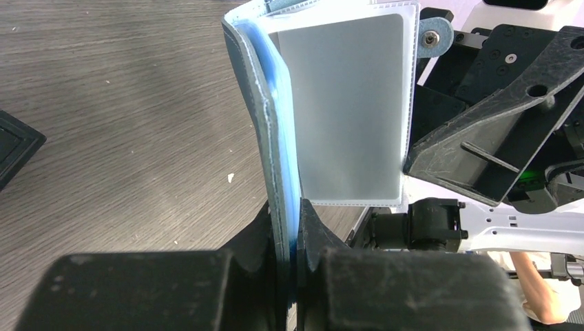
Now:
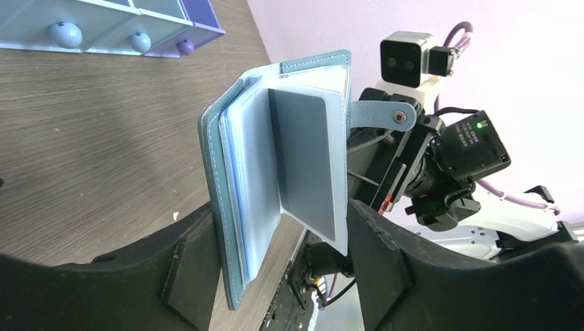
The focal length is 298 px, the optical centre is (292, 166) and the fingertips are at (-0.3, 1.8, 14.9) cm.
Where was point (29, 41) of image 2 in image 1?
out of view
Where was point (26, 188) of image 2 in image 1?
[76, 144]
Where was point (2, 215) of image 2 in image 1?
[53, 171]
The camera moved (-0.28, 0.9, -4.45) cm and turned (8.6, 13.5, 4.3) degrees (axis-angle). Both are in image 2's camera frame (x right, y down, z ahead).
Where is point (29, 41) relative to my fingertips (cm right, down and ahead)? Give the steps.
In image 1: out of view, so can't triangulate
Estimated depth ≈ 21.7 cm
Right of the camera ≈ -19.3 cm
Down from the camera ≈ -9.2 cm
Offset = (right, down, depth) − fingertips = (-19.3, -9.2, 21.7) − (-0.3, 1.8, 14.9) = (-19.0, -11.0, 6.8) cm
Would the fingertips close on that exact spot? no
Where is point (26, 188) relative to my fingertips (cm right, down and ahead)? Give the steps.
In image 1: (76, 144)
Lens distortion: small
Corrected for the turn = (76, 144) rotated by (-8.6, -13.5, -4.3) degrees = (-57, 213)
Disparity in x = -57 − 26 = -83 px
Pixels from centre = -57 − 292 = -349 px
Depth = (focal length × move right − pixels from centre × move ahead) ÷ disparity = (298 × (-0.28) − (-349) × (-4.45)) ÷ (-83) = (-83.44 − 1553.05) ÷ (-83) = -1636.49 ÷ (-83) = 19.7 cm
Right of the camera ≈ -17.8 cm
Down from the camera ≈ 1.5 cm
Offset = (right, down, depth) − fingertips = (-17.8, 1.5, 19.7) − (-0.3, 1.8, 14.9) = (-17.5, -0.3, 4.8) cm
Would the fingertips close on that exact spot? no
